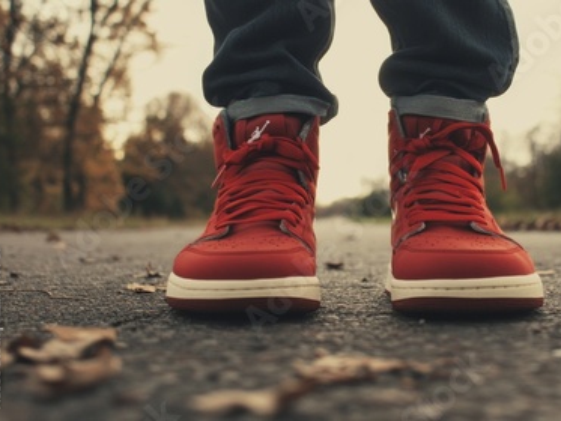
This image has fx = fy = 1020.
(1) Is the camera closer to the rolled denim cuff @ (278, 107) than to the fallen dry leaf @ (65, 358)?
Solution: No
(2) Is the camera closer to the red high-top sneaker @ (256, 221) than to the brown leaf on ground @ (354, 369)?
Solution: No
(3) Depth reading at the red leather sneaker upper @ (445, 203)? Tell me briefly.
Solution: Close to 0.794 metres.
